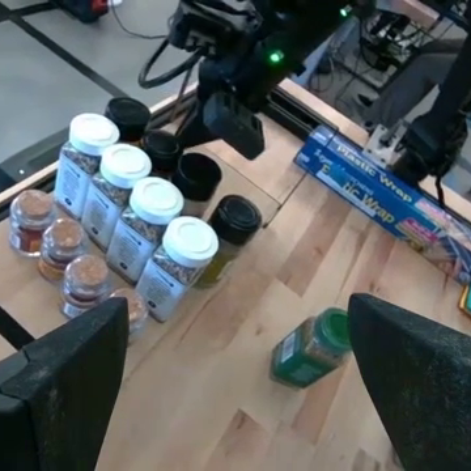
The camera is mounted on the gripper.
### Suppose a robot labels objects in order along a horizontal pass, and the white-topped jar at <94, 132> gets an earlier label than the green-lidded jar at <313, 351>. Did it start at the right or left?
left

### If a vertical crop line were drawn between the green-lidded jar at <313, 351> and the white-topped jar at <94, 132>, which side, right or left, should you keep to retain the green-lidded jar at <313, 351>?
right

